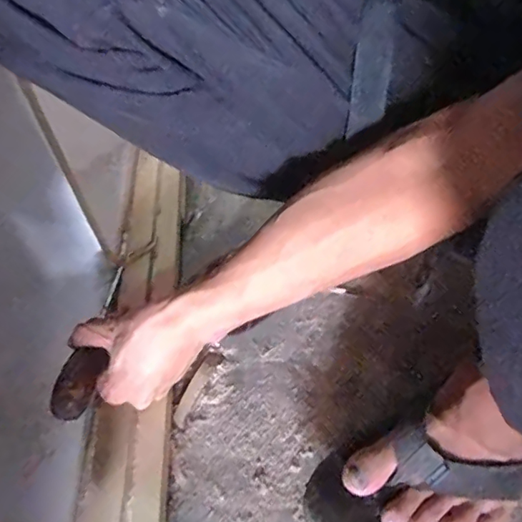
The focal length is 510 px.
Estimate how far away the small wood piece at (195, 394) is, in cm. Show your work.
Edge pixels: (217, 351), (174, 424)
Physical span parallel to the image plane ≈ 8.1 cm
Apparent span = √((217 − 174)² + (424 − 351)²) = 85 px
Depth = focal length × physical span / apparent span = 510 × 8.1 / 85 = 48.6 cm
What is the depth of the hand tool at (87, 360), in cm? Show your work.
Edge pixels: (123, 269), (51, 413)
Physical span parallel to the image plane ≈ 15.0 cm
Apparent span = √((123 − 51)² + (413 − 269)²) = 161 px
Depth = focal length × physical span / apparent span = 510 × 15.0 / 161 = 47.5 cm
